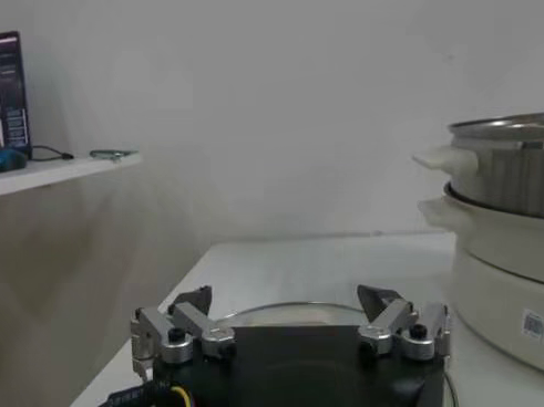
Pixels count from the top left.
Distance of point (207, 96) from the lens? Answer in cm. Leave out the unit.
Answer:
73
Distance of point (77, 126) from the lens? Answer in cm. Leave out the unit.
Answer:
79
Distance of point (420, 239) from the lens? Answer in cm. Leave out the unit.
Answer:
68
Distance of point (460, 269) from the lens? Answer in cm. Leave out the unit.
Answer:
41
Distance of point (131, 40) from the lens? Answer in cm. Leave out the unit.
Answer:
73
